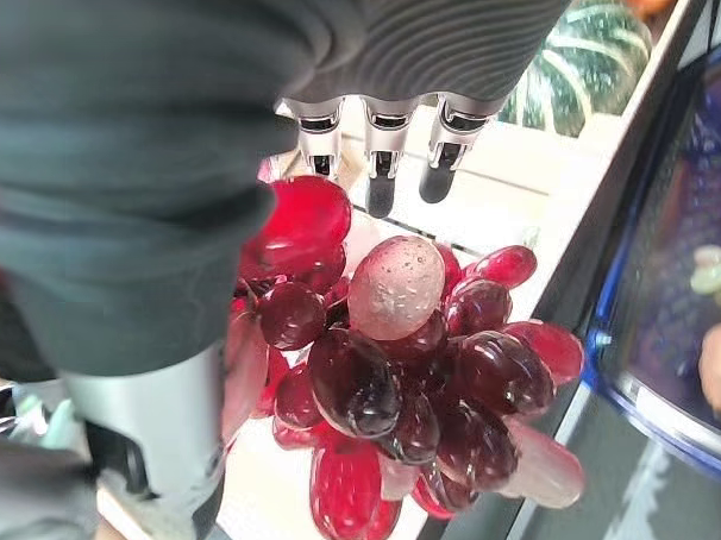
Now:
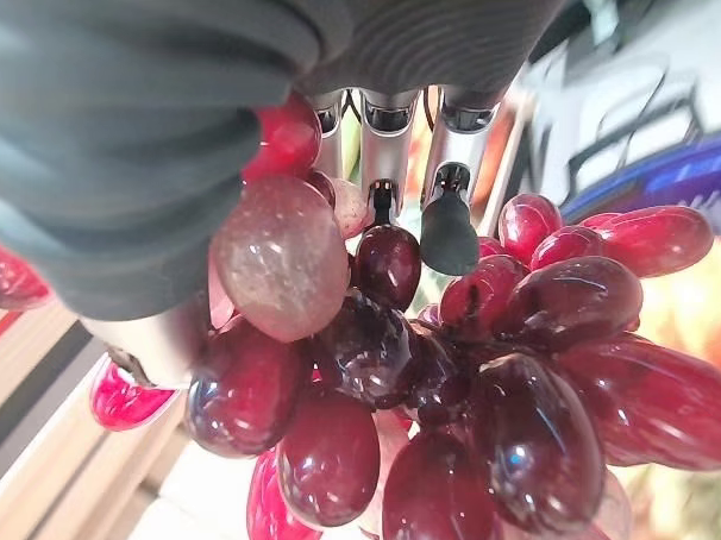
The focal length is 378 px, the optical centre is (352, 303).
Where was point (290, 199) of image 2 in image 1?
moved
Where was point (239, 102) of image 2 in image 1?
on the gripper
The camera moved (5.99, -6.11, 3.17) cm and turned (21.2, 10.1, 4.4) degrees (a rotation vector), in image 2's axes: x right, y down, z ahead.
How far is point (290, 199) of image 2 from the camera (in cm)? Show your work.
Same point in image 1: it moved, so can't triangulate
Depth ~ 7.3 cm
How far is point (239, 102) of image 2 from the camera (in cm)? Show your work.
Same point in image 1: it moves with the camera, so can't triangulate
Depth ~ 5.4 cm
